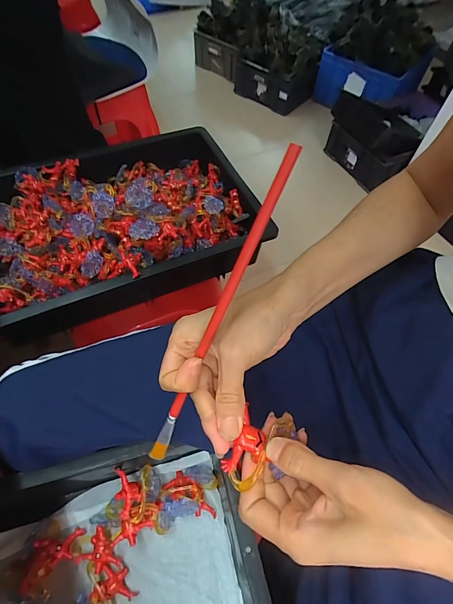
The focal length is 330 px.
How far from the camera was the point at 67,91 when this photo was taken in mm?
726

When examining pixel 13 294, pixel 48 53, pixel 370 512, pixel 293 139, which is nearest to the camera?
pixel 370 512

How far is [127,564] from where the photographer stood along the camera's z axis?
369mm

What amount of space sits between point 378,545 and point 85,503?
0.342 m

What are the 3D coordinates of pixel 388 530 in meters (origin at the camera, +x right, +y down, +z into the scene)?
(0.089, 0.125, 0.183)

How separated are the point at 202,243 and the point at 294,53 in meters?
1.618

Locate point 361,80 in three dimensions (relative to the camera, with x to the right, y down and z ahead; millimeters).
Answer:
(680, -1120, 1689)

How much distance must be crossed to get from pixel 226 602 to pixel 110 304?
38.9 cm

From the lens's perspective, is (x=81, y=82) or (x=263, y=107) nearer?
(x=81, y=82)

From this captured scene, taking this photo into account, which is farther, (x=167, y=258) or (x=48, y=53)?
(x=48, y=53)

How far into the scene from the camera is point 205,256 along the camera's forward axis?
0.496 metres

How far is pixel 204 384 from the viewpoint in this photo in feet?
0.824

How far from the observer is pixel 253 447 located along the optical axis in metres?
0.230

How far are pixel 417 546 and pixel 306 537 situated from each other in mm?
59

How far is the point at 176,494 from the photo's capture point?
38.8 cm

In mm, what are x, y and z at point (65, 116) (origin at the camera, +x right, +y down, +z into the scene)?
(-355, -408, 735)

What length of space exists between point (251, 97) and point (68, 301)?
184.1 cm

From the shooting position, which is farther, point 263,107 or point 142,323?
point 263,107

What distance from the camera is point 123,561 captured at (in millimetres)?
370

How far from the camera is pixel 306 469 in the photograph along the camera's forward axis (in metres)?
0.206

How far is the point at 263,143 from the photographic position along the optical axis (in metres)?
1.765

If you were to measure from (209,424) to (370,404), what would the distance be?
0.634 ft

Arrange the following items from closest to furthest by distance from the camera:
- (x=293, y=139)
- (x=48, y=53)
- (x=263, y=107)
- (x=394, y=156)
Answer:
(x=48, y=53) < (x=394, y=156) < (x=293, y=139) < (x=263, y=107)
